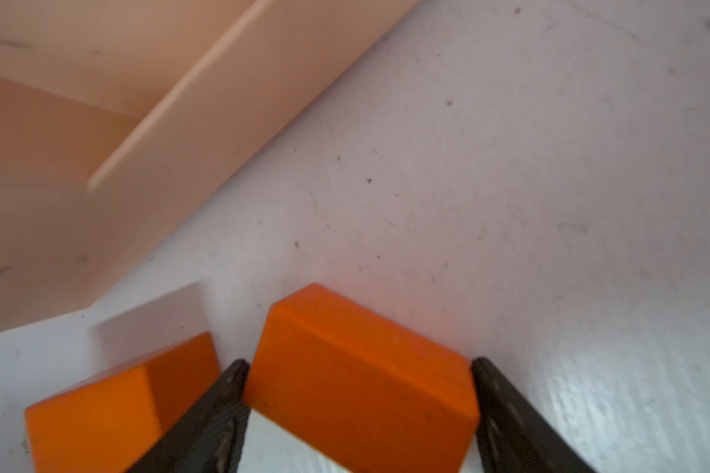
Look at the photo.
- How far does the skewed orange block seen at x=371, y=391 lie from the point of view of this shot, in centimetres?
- 7.9 centimeters
